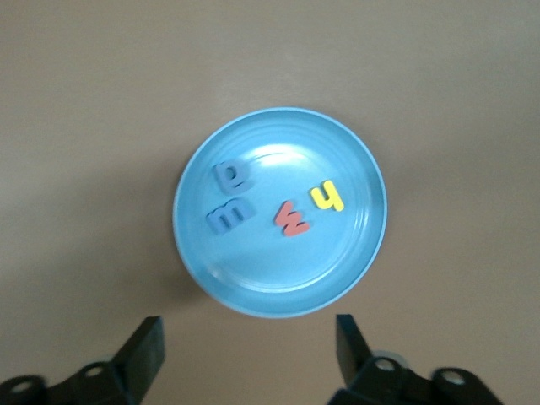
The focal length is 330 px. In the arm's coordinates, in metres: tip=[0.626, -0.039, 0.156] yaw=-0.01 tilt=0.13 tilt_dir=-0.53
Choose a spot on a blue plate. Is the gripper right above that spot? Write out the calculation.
Blue plate: pixel (274, 249)
Where the gripper would land: (241, 237)
Offset right in the image ≈ 0.032 m
Offset up in the image ≈ -0.014 m
Image right, in the arm's axes = (cos(yaw), sin(yaw)) = (cos(-0.01), sin(-0.01)) = (1.000, -0.010)
Image up, in the arm's axes = (-sin(yaw), cos(yaw)) = (0.010, 1.000)
Move = offset right * image right + offset up * image up = 0.032 * (1.000, -0.010) + (-0.014) * (0.010, 1.000) = (0.032, -0.014) m
New position = tip + move = (0.626, -0.039) + (0.032, -0.014) = (0.658, -0.053) m
Distance to move = sqrt(0.032^2 + (-0.014)^2) = 0.035 m
Lined up (within 0.02 m)? 0.035 >= 0.02, so no
